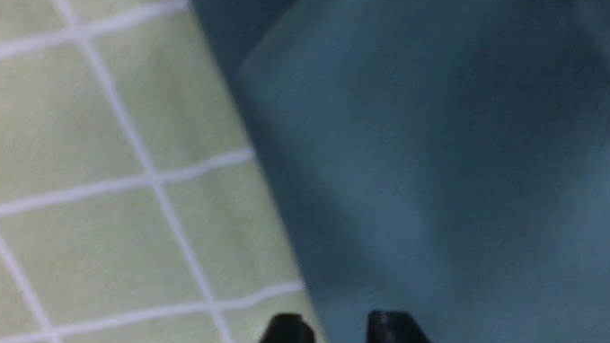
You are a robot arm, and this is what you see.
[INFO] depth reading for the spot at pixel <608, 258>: 0.190 m
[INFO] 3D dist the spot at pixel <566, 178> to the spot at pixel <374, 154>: 0.044 m
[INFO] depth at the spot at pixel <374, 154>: 0.186 m
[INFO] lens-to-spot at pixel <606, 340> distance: 0.199 m
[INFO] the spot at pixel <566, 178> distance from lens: 0.183 m
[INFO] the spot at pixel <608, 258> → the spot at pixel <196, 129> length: 0.101 m
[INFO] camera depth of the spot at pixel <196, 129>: 0.188 m
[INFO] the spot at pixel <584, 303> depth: 0.195 m
